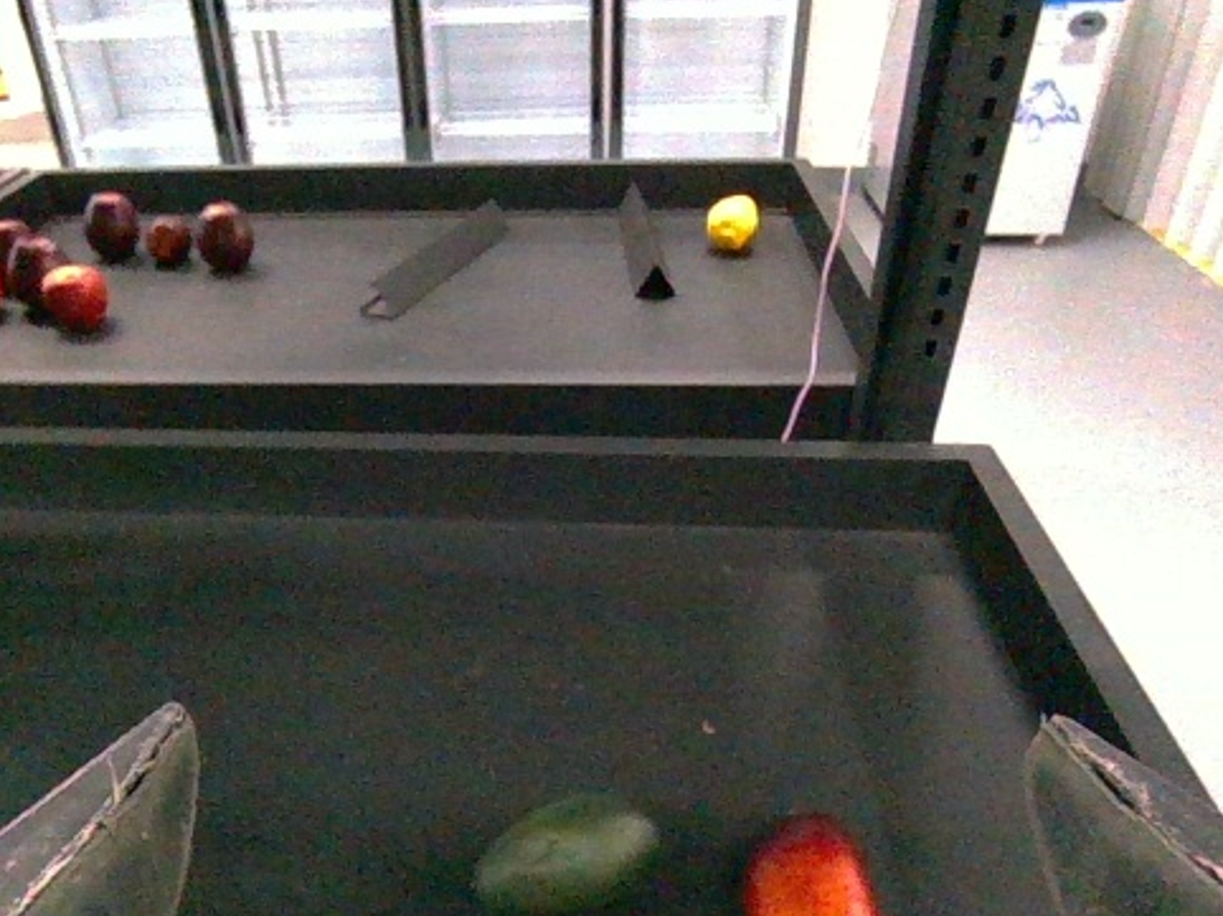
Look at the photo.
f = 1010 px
Does the lemon located at (734, 219) have to move farther from or closer to the camera to get to the oval fruit located at (808, 896)?
=> closer
camera frame: the location of the apple located at (74, 287) relative to the lemon located at (734, 219), as left/right, up/down, forward/back distances? Report lengths in cm. Roughly is fine.
=> left: 80 centimetres, down: 12 centimetres, back: 13 centimetres
To bring the oval fruit located at (808, 896) to the apple located at (74, 287), is the motion to the right or to the left in the image?
=> left
Would the gripper, opening to 3.8 centimetres, be too small for the apple located at (74, 287)? Write 1 for yes and 0 for no.
=> 1
